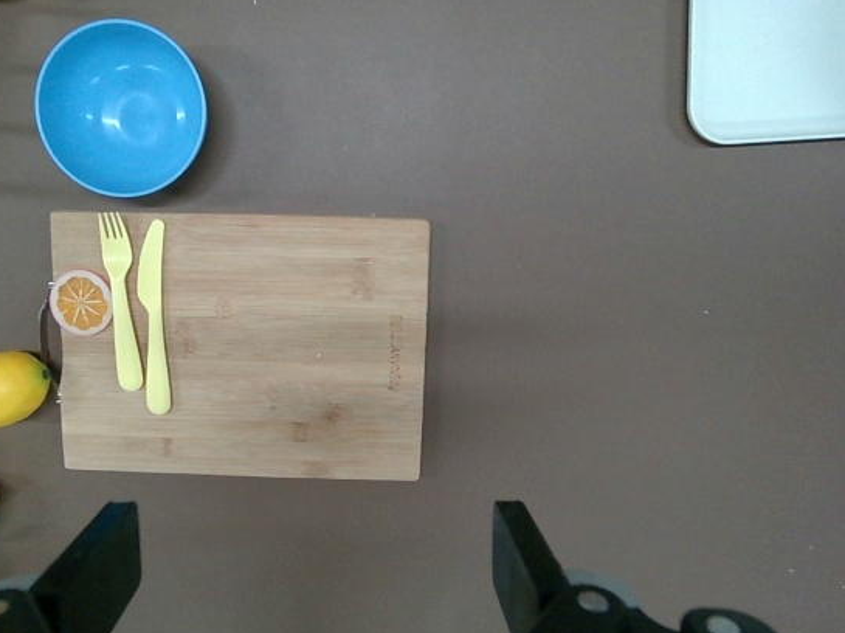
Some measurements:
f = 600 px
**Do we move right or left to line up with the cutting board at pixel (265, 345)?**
left

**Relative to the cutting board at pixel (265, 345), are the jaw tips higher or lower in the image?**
lower

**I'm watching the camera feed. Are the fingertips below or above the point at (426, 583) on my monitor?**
above

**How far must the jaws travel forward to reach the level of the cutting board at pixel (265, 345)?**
roughly 37 cm

